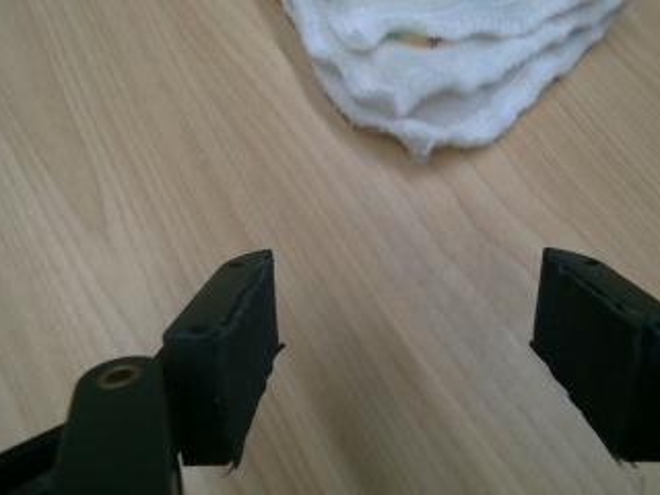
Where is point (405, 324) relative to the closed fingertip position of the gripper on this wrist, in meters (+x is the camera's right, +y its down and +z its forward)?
(0.006, 0.018, 0.031)

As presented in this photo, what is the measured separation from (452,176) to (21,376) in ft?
0.482

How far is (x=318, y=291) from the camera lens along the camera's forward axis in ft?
0.473

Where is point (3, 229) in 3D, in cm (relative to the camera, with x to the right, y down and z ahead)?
(-10.0, -0.5, 14.6)

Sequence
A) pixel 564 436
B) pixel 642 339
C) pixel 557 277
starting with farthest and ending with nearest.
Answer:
pixel 564 436, pixel 557 277, pixel 642 339

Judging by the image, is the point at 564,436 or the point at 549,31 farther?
the point at 549,31

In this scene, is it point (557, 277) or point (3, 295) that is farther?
point (3, 295)

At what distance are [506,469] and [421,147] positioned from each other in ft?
0.356

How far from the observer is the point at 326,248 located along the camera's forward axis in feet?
0.488

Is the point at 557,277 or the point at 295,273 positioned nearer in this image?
the point at 557,277

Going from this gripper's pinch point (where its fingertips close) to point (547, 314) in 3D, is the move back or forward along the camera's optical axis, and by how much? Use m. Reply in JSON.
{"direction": "back", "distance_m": 0.023}

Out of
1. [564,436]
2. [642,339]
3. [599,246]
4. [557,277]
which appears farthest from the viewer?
[599,246]

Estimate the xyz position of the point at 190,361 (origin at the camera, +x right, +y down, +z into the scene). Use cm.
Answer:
(-2.0, 1.6, 6.6)

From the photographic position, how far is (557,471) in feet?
0.431

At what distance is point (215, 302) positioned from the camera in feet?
0.249

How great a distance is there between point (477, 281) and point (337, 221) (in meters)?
0.052

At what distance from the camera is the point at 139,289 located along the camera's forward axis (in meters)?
0.142

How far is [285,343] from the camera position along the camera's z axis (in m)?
0.139

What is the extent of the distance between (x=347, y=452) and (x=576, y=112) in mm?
153

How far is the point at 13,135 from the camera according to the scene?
155 millimetres

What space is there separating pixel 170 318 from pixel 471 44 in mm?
142

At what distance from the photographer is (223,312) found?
0.237 feet

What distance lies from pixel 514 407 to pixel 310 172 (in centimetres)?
10.2

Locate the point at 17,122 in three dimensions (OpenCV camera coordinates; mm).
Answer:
(-103, -41, 157)

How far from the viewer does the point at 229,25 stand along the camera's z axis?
0.568ft

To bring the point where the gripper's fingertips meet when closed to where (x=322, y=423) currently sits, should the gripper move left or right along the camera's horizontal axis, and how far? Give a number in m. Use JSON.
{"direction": "left", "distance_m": 0.020}

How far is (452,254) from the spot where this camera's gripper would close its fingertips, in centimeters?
4.6
